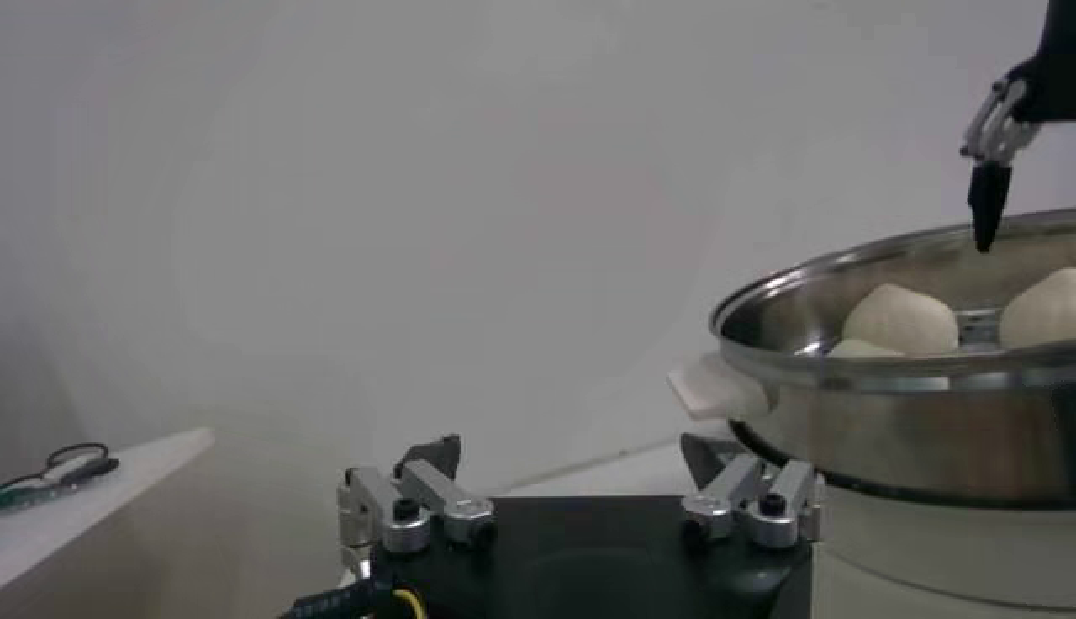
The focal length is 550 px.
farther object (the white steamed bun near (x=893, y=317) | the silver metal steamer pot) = white steamed bun
